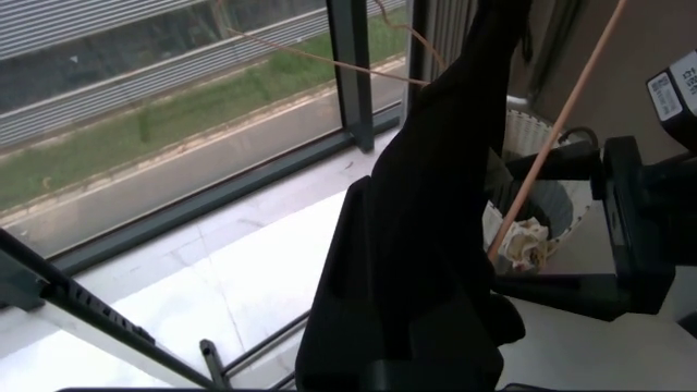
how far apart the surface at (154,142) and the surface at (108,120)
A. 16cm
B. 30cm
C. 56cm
A.
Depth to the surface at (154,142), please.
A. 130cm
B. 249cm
A.
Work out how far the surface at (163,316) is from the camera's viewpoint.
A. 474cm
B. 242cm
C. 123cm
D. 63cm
C.
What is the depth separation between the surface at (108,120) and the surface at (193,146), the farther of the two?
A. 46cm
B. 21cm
B.
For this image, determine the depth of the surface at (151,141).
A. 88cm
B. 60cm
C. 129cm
C.
